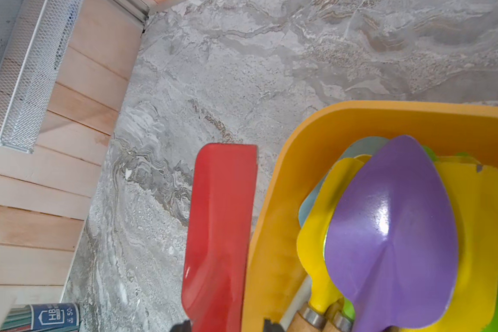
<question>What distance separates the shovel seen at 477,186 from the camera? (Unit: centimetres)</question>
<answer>14.4cm</answer>
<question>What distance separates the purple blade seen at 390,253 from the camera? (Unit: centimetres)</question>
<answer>16.9cm</answer>
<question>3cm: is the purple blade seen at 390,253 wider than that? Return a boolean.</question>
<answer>true</answer>
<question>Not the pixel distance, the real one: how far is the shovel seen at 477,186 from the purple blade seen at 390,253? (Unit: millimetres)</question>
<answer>54mm</answer>
